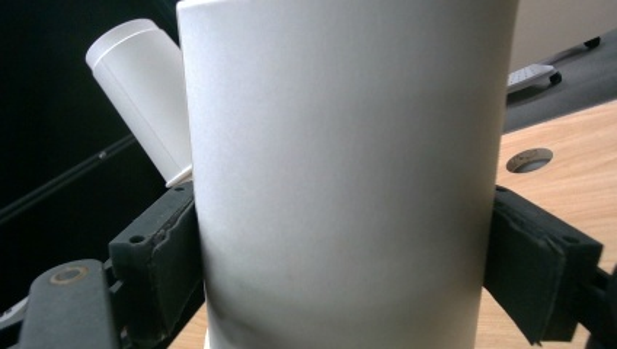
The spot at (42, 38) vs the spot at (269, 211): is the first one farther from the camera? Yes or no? Yes.
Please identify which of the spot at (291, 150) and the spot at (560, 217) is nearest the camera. The spot at (291, 150).
